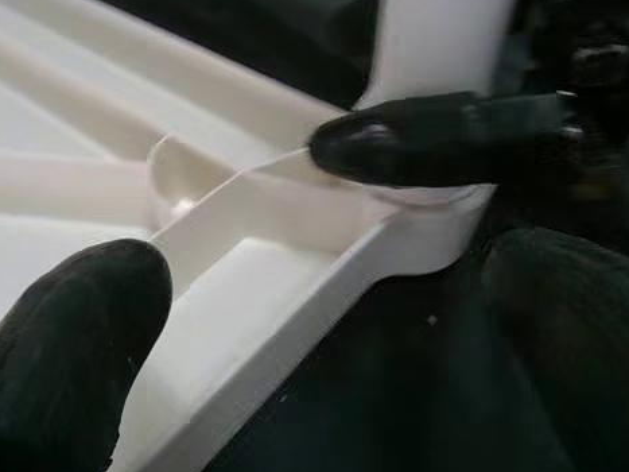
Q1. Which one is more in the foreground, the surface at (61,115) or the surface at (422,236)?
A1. surface at (422,236)

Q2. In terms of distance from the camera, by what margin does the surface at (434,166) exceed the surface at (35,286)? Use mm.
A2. 77

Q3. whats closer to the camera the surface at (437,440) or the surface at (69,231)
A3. surface at (437,440)

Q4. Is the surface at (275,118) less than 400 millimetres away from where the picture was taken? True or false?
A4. True.

